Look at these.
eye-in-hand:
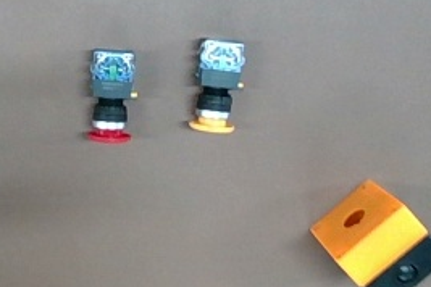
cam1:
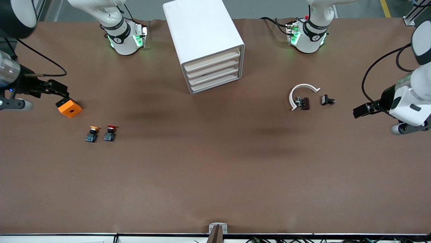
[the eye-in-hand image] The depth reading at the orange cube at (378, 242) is 20 inches.
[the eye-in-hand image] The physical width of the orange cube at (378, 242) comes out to 4 inches.
